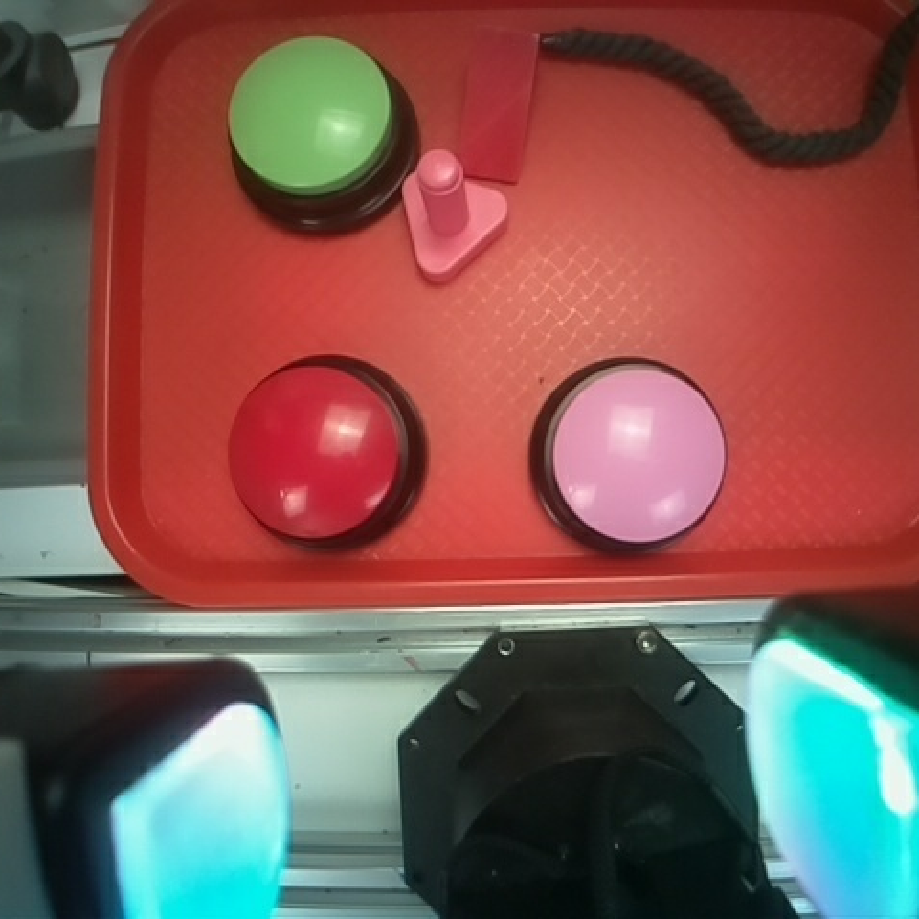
The real width of the pink button is roughly 73 millimetres.
Measured from the camera, the tray is 294 millimetres away.
